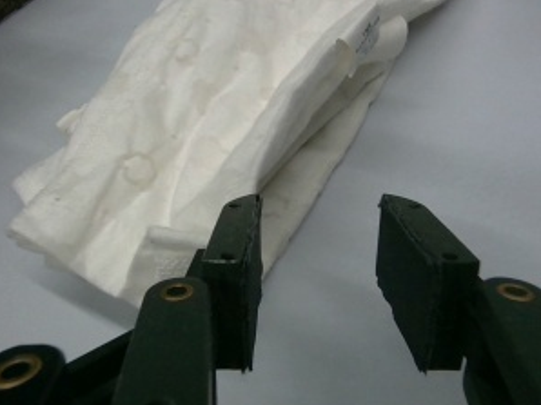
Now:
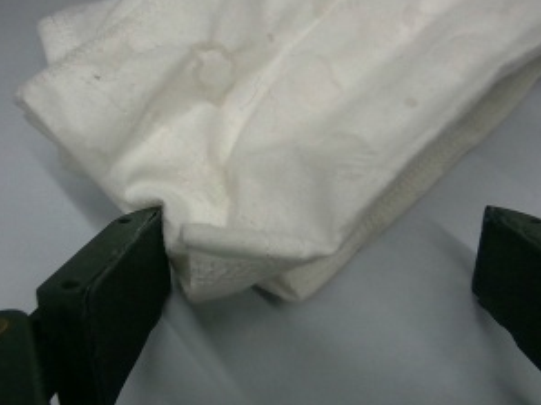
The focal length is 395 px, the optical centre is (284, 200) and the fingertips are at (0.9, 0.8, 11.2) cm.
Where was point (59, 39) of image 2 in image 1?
[29, 188]
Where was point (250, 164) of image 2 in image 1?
[179, 220]
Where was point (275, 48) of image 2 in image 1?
[179, 142]
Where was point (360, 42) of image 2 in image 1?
[235, 120]
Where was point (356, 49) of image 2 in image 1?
[234, 125]
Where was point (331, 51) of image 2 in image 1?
[217, 132]
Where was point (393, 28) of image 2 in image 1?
[255, 104]
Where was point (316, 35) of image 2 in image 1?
[205, 125]
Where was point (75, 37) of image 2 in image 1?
[40, 183]
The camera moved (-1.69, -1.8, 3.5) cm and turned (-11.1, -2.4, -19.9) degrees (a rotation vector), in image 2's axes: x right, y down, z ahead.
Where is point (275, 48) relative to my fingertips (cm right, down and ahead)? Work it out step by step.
Same point in image 1: (179, 142)
Lens distortion: small
Corrected for the turn = (179, 142) rotated by (11.1, 2.4, 19.9) degrees = (232, 31)
Shift in x = 232 − 275 = -43 px
Pixels from centre = 232 − 284 = -52 px
Depth = (focal length × move right − pixels from centre × move ahead) / shift = (395 × (-1.69) − (-52) × 3.5) / (-43) = (-667.55 − (-182)) / (-43) = -485.55 / (-43) = 11.3 cm
Right of the camera = (x − centre x) × depth / focal length = (275 − 284) × 11.3 / 395 = -0.3 cm
Down from the camera = (y − centre y) × depth / focal length = (48 − 200) × 11.3 / 395 = -4.3 cm
Offset = (right, down, depth) − fingertips = (-0.3, -4.3, 11.3) − (0.9, 0.8, 11.2) = (-1.2, -5.1, 0.1) cm
Would closing now pinch that exact spot? no
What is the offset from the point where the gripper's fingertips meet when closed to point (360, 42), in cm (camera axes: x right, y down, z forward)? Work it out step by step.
Same point in image 1: (235, 120)
Lens distortion: small
Corrected for the turn = (235, 120) rotated by (11.1, 2.4, 19.9) degrees = (295, 28)
Shift in x = 295 − 360 = -65 px
Pixels from centre = 295 − 284 = 11 px
Depth = (focal length × move right − pixels from centre × move ahead) / shift = (395 × (-1.69) − 11 × 3.5) / (-65) = (-667.55 − 38.5) / (-65) = -706.05 / (-65) = 10.9 cm
Right of the camera = (x − centre x) × depth / focal length = (360 − 284) × 10.9 / 395 = 2.1 cm
Down from the camera = (y − centre y) × depth / focal length = (42 − 200) × 10.9 / 395 = -4.4 cm
Offset = (right, down, depth) − fingertips = (2.1, -4.4, 10.9) − (0.9, 0.8, 11.2) = (1.2, -5.2, -0.3) cm
Would closing now pinch that exact spot? no
